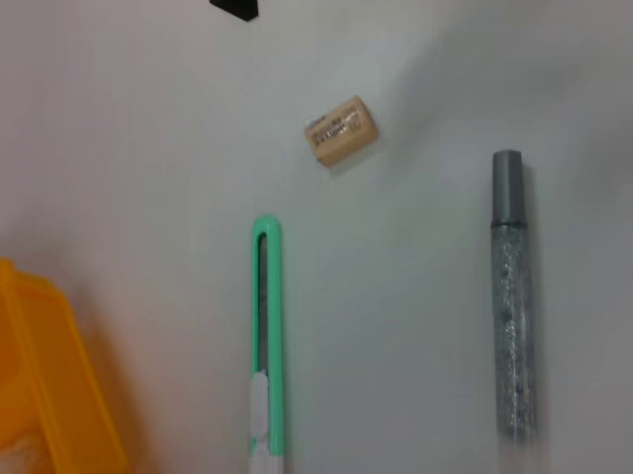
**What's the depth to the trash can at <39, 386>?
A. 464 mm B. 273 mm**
B

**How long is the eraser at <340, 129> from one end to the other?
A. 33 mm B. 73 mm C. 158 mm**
A

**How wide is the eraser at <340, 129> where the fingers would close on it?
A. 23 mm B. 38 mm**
A

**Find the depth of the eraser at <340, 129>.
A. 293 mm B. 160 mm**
A

